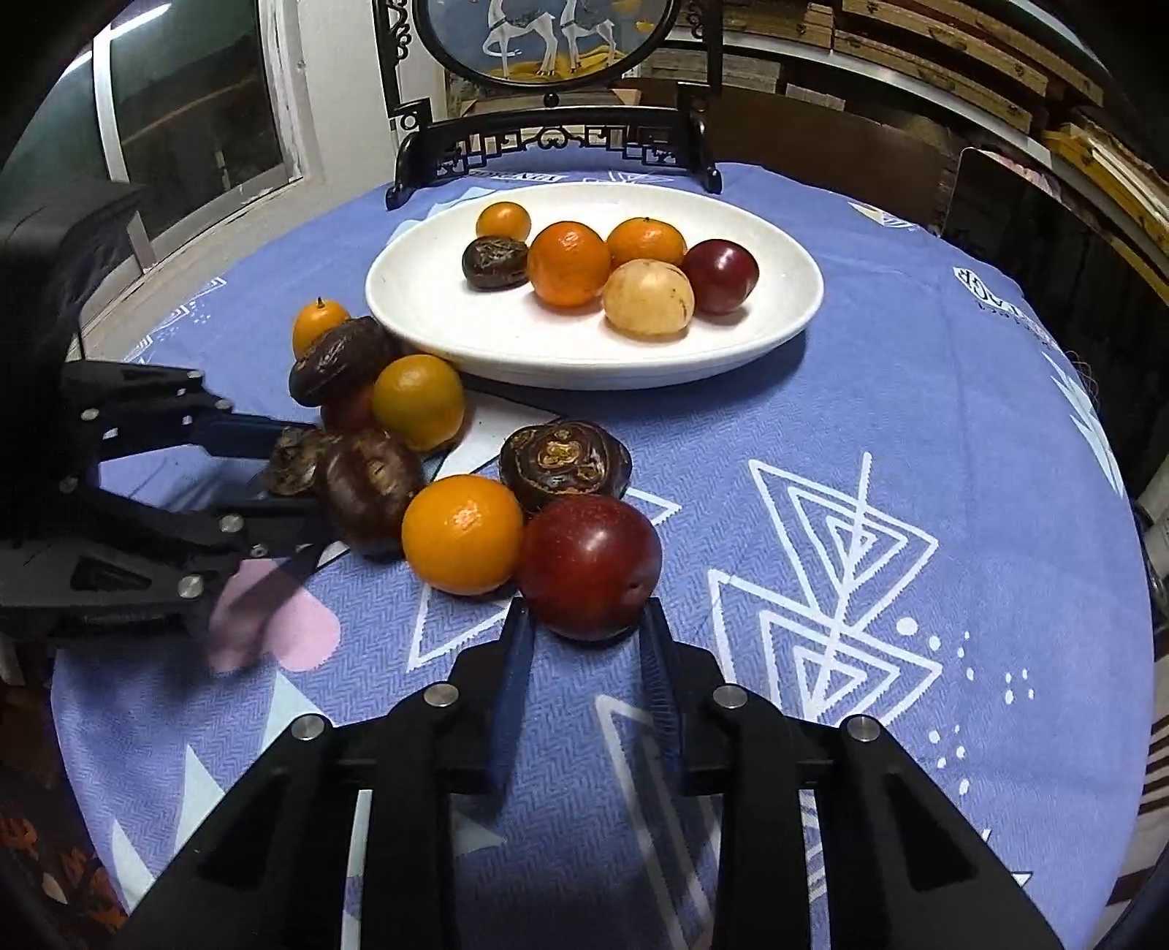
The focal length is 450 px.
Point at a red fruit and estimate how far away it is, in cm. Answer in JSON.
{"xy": [590, 555], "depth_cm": 10.4}
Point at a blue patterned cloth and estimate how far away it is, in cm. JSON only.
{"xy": [890, 512], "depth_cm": 14.8}
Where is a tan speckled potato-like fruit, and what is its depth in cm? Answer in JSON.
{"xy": [647, 298], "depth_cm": 18.4}
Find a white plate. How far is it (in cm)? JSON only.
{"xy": [497, 335], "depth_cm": 20.8}
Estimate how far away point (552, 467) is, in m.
0.139
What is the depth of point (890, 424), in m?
0.177
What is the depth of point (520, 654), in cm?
10.2
